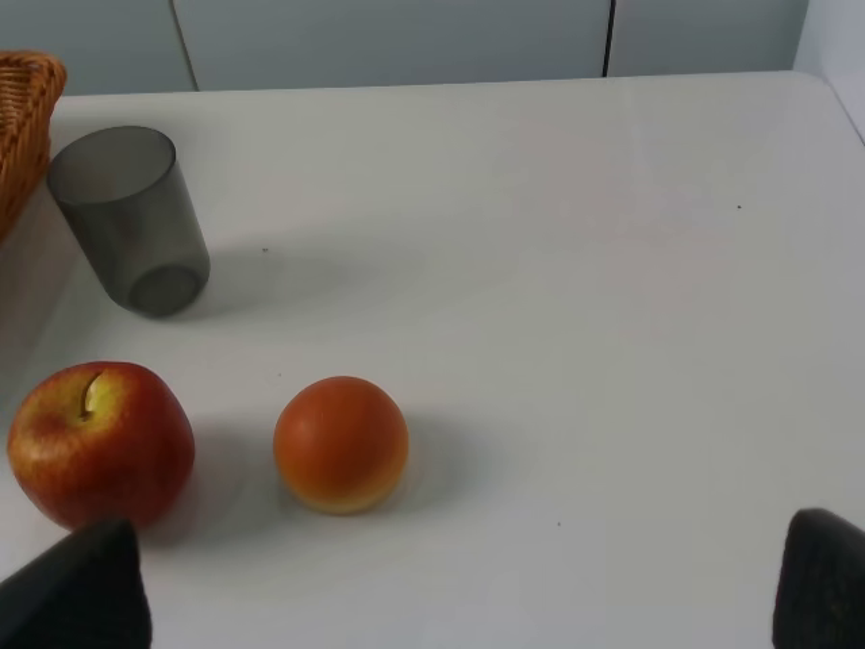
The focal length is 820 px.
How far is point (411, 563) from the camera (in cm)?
40.2
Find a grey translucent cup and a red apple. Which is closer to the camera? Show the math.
Grey translucent cup: pixel (115, 183), depth: about 49.2 cm
Red apple: pixel (100, 446), depth: about 36.6 cm
Comparison: 36.6 < 49.2
Answer: red apple
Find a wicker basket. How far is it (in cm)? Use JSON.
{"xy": [31, 75], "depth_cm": 58.4}
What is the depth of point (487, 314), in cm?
50.5
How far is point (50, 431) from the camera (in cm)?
36.8
